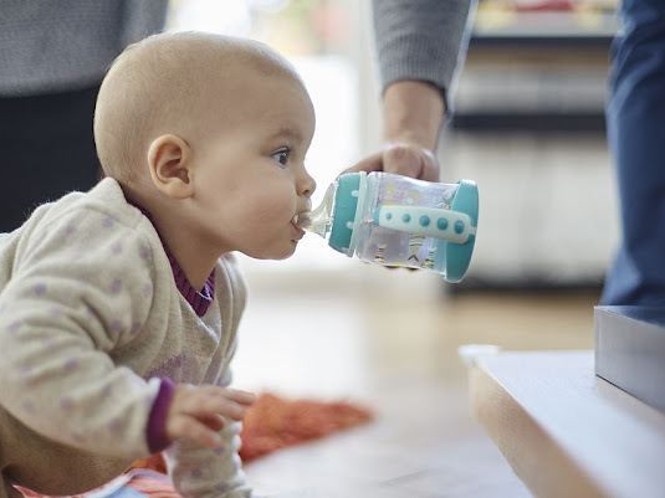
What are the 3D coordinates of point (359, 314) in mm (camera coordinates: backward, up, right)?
(-2766, -225, 93)

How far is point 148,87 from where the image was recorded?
71 centimetres

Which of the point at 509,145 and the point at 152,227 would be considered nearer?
the point at 152,227

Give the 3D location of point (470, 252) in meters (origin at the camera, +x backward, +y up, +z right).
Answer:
(-0.78, 0.00, 0.13)

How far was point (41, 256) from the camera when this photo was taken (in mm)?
621

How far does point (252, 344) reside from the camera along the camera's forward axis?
83.3 inches

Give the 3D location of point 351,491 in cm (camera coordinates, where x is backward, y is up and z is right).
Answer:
(-100, -30, 2)

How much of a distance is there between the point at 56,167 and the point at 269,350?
3.12 ft

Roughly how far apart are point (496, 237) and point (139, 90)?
251 centimetres

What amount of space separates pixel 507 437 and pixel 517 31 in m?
2.45

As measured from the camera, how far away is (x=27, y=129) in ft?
3.88

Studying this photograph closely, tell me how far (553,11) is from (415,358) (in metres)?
1.72

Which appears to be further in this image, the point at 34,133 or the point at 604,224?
the point at 604,224

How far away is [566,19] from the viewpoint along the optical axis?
3.03 metres

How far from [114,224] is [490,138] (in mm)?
2458

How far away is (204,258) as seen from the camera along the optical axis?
77 centimetres

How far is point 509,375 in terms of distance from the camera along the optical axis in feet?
2.88

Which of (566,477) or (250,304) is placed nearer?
(566,477)

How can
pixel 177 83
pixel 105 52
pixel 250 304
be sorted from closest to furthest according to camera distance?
pixel 177 83 → pixel 105 52 → pixel 250 304

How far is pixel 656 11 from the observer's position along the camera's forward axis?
3.95 feet

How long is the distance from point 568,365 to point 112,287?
0.55 meters

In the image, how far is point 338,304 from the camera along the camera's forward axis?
3.03 m

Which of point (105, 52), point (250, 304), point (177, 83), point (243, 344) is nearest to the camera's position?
point (177, 83)
